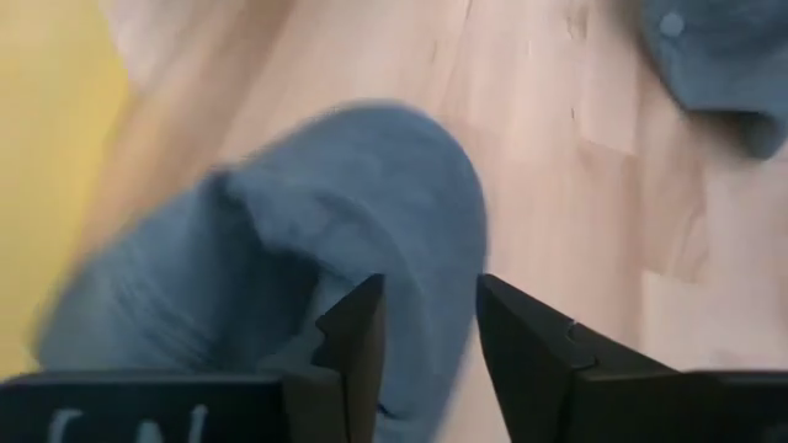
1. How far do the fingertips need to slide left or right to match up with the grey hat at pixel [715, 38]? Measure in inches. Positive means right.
8.3
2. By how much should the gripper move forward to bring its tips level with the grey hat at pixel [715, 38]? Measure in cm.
20.6
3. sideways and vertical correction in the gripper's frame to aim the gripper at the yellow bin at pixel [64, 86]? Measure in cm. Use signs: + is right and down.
[-15.2, -5.4]
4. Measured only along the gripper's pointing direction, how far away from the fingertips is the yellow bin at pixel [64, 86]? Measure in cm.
8.1
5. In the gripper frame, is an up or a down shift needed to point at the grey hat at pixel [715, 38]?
up
